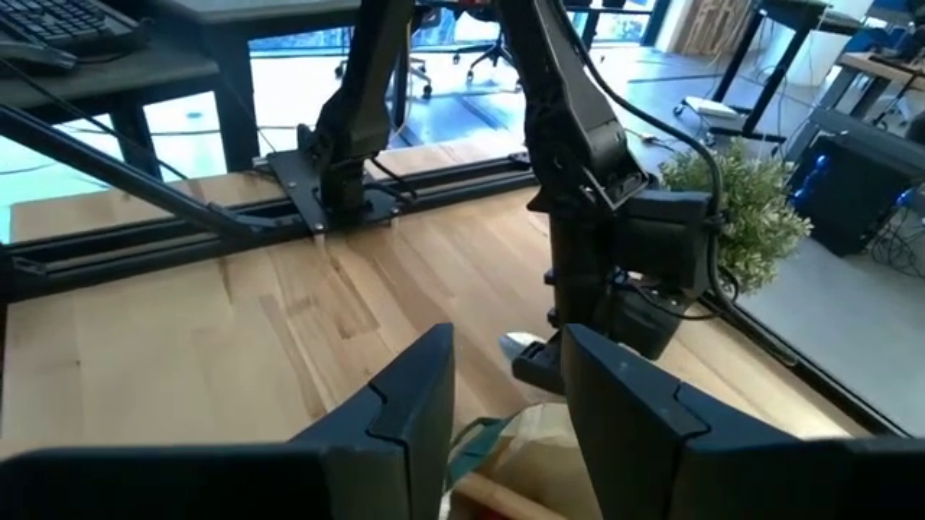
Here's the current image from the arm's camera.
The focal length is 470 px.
Input: gap between jaw tips and the wooden handle?
Output: 0.252 meters
